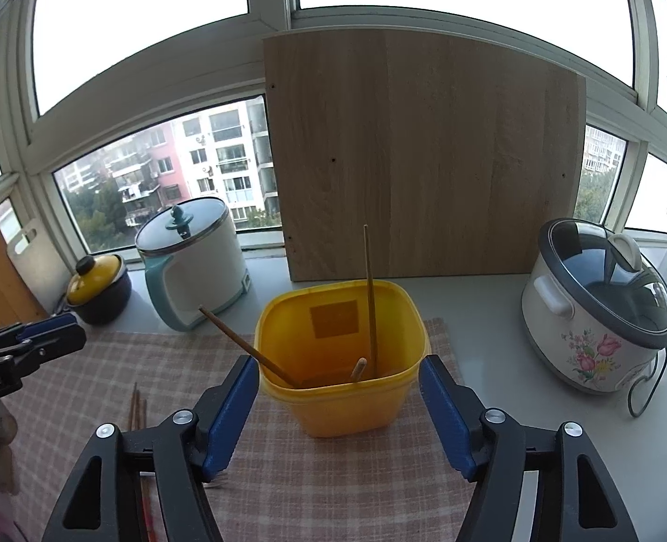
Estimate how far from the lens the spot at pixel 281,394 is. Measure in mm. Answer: 198 mm
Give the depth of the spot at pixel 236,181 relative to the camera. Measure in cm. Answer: 55 cm
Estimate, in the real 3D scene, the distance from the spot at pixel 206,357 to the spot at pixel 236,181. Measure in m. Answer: 0.35 m
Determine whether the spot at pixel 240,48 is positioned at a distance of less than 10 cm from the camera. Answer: no
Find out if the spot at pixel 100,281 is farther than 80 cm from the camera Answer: no
